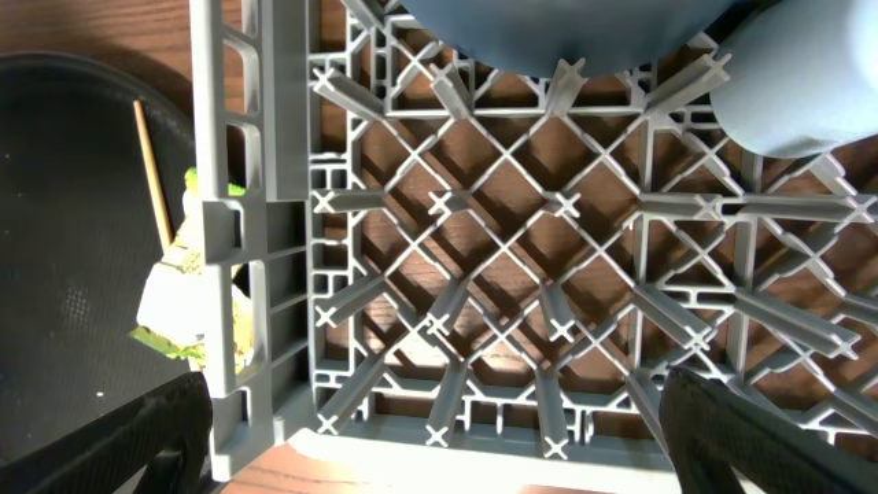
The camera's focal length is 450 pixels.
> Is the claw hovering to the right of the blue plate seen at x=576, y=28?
No
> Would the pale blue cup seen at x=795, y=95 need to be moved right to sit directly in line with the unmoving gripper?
No
